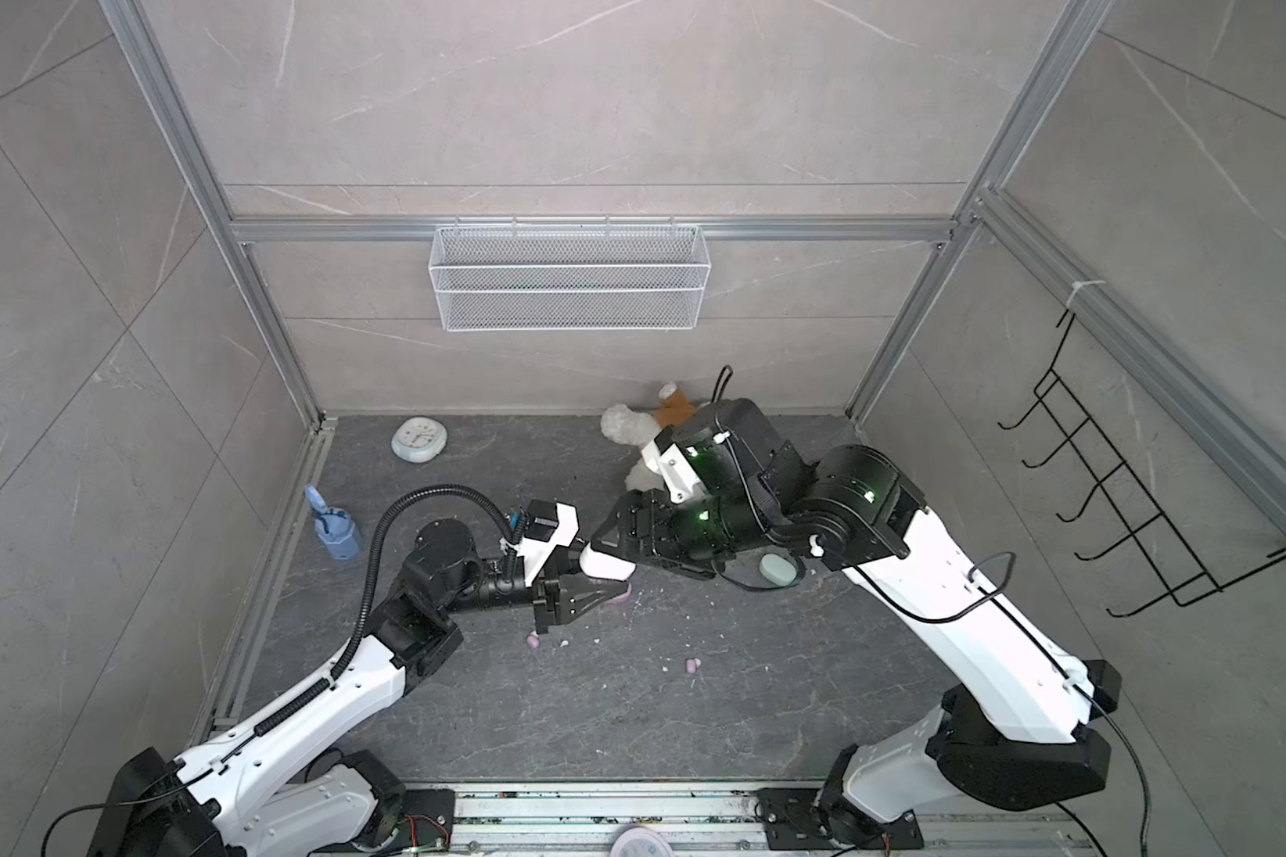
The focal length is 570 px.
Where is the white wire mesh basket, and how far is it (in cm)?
(479, 288), 95.6 cm
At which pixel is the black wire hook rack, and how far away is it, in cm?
(1187, 583), 59.0 cm
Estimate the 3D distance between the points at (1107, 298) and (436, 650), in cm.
88.3
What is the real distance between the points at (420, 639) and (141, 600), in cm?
47.8
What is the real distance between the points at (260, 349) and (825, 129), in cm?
102.1
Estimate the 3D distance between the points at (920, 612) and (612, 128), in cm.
75.2
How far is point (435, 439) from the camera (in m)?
1.158
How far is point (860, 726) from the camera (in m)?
0.832
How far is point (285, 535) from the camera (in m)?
1.070
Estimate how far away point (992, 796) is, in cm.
45.4
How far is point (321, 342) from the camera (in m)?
1.125
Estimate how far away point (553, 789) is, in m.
0.784
